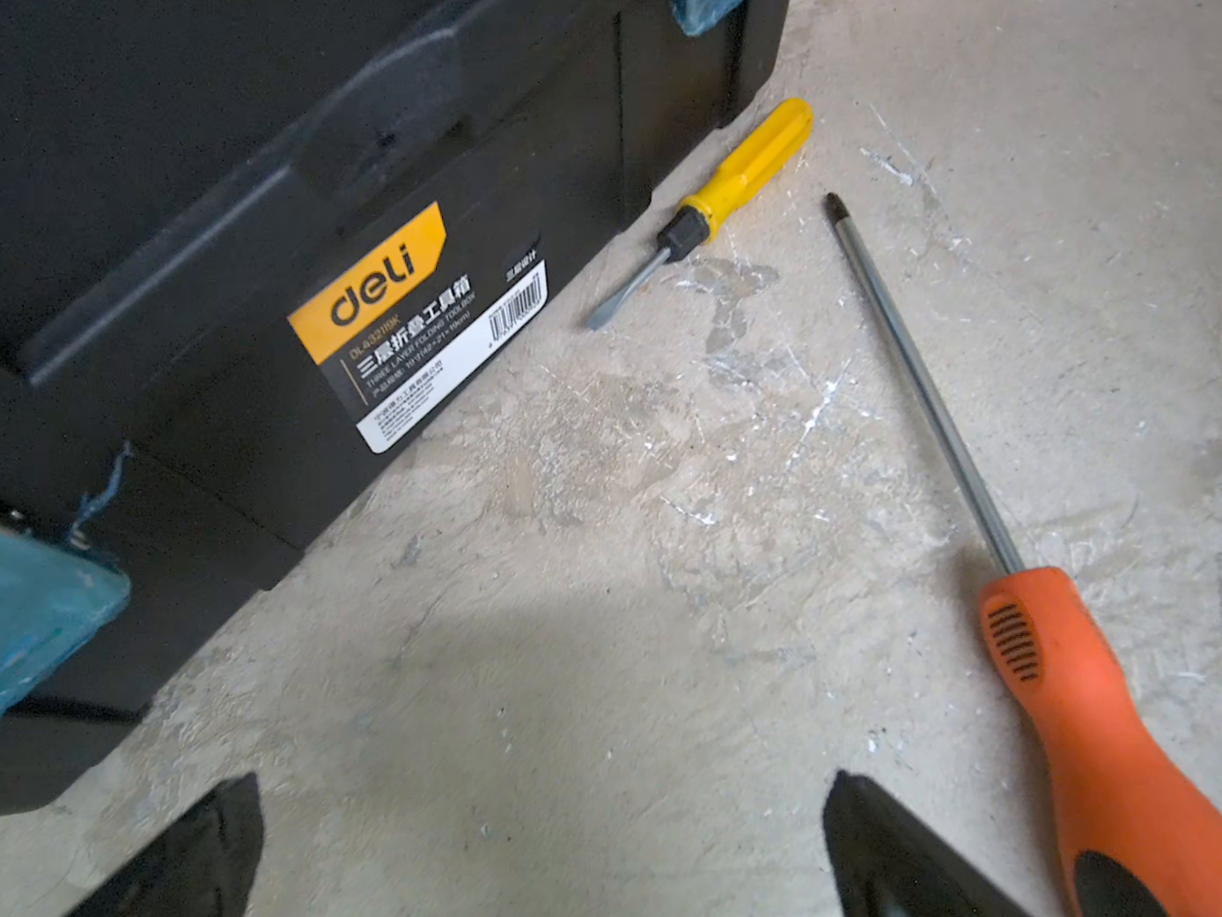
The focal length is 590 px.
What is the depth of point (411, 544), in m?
0.205
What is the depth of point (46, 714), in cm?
15.3
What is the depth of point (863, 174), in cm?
23.8
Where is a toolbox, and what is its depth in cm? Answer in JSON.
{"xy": [153, 220], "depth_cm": 11.0}
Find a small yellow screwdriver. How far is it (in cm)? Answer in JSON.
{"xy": [776, 140], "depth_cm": 23.4}
